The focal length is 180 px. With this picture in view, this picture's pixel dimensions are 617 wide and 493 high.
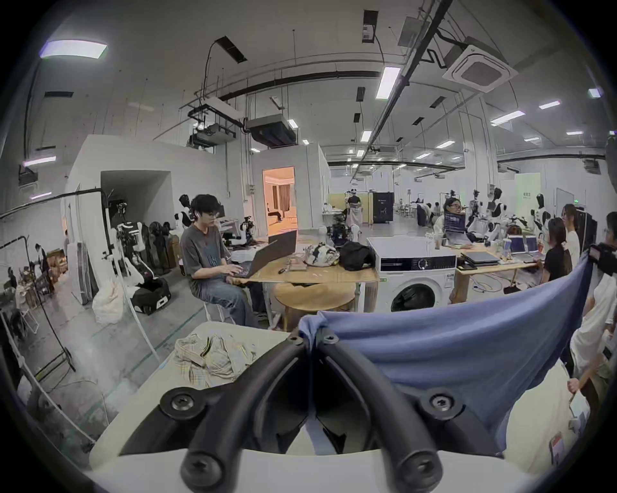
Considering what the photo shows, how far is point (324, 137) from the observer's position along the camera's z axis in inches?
273.33

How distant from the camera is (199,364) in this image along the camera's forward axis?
542 mm

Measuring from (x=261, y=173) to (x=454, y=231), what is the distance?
5.771 meters

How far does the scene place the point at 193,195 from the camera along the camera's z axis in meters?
4.170

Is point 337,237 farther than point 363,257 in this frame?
Yes

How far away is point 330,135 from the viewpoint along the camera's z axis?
6.921m

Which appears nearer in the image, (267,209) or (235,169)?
(235,169)

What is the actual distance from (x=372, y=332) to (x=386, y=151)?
8547 mm

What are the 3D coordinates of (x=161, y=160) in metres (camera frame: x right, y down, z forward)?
(-3.443, -2.024, 3.064)

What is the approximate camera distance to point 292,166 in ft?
18.379

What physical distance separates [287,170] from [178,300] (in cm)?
508.7

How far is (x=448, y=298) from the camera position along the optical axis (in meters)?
1.070

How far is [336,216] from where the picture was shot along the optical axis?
5.723 metres

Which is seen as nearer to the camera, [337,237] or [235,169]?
[337,237]

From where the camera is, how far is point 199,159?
4286 mm

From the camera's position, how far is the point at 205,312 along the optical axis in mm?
1974

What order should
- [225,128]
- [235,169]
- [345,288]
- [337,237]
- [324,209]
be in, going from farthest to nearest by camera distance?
[324,209]
[235,169]
[225,128]
[337,237]
[345,288]

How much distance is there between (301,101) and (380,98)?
3570 mm

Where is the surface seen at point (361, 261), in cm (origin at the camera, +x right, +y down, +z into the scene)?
(35.3, 9.3, 119.1)

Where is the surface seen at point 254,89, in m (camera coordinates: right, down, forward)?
(-1.081, -3.166, 2.674)

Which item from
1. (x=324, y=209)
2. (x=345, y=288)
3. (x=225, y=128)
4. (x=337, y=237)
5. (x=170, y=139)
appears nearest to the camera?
(x=345, y=288)

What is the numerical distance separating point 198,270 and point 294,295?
81.8 cm

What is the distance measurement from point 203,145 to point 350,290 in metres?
5.922
